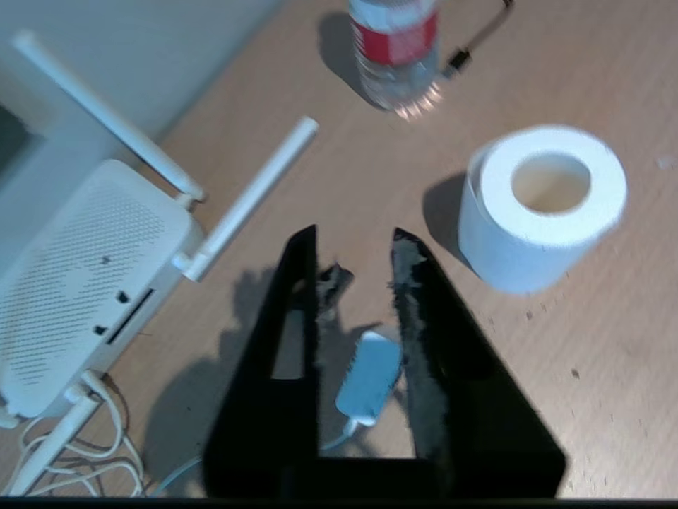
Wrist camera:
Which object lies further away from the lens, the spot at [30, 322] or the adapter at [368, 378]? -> the spot at [30, 322]
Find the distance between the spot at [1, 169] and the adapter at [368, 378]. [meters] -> roughly 0.306 meters
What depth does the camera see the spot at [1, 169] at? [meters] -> roughly 0.326 meters
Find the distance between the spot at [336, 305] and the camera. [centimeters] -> roughly 36.5 centimeters
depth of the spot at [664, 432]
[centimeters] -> roughly 30.0 centimeters
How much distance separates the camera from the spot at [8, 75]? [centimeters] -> roughly 30.7 centimeters
